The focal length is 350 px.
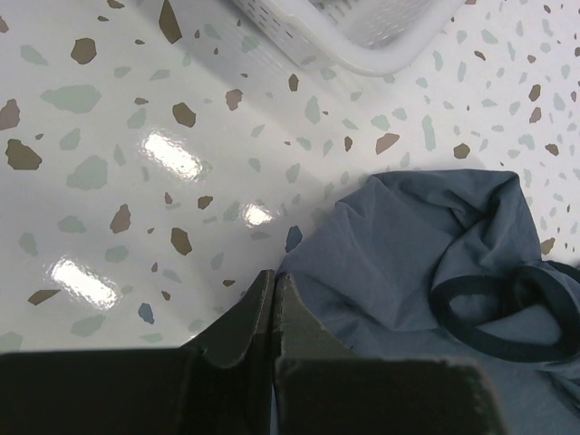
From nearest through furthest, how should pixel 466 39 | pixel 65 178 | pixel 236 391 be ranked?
pixel 236 391
pixel 65 178
pixel 466 39

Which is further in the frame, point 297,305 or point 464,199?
point 464,199

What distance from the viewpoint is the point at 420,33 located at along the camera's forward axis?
19.2cm

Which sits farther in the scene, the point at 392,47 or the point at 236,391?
the point at 392,47

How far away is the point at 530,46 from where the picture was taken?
1.156 feet

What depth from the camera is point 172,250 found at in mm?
254

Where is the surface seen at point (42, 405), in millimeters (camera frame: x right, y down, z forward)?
(-22, 16, 30)

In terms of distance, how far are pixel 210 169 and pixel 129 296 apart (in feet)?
0.350

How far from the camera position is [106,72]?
0.793ft

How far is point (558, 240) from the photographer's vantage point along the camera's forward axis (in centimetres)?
36.2

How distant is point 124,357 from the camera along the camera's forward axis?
33 mm

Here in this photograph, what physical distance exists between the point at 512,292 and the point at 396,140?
165 millimetres

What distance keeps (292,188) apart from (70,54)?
17.8cm

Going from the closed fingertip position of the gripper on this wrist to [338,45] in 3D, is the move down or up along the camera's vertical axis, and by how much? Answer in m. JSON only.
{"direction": "up", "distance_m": 0.112}

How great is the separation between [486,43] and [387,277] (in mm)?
247

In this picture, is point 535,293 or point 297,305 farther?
point 535,293

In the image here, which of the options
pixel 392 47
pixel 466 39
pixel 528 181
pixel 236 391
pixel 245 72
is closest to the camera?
pixel 236 391

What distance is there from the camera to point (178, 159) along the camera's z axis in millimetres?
255

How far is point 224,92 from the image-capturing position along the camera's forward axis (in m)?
0.265

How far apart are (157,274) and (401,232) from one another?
19.4 centimetres

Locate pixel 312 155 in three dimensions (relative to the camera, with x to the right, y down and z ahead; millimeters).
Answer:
(13, -52, 285)

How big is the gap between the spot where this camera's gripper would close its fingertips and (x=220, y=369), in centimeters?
10.8

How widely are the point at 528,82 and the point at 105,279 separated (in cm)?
42.2

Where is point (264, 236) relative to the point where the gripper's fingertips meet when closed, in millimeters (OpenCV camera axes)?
(-16, -12, 125)

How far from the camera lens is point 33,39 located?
0.230 meters

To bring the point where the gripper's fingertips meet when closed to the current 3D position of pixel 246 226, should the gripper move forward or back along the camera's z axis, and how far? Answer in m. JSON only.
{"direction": "forward", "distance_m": 0.121}

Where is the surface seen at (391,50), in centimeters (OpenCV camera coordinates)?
(5.1, -9.0, 18.5)
